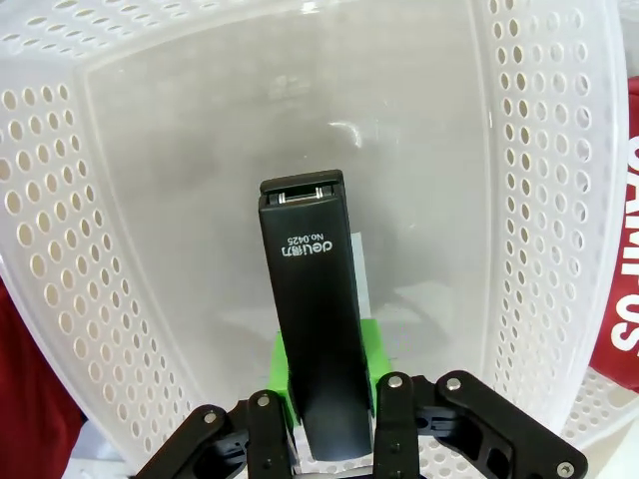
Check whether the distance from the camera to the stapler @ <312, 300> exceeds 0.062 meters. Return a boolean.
true
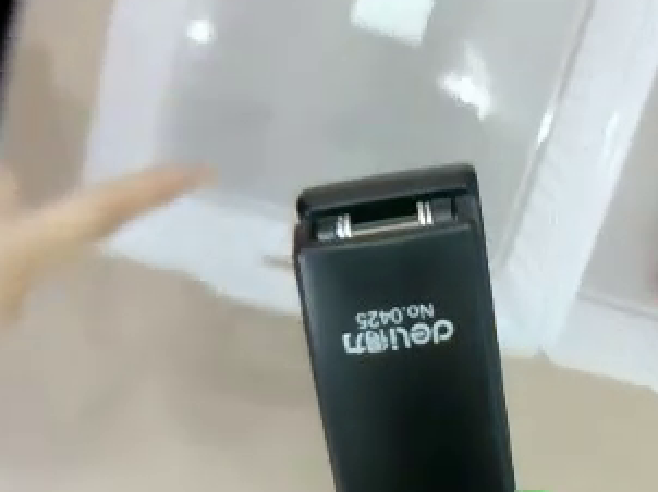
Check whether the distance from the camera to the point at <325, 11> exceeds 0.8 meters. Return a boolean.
false
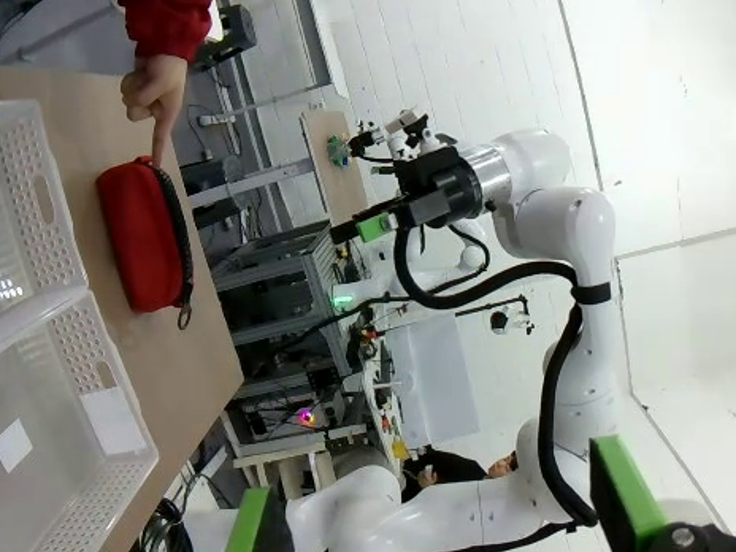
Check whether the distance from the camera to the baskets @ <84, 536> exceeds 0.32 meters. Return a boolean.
true
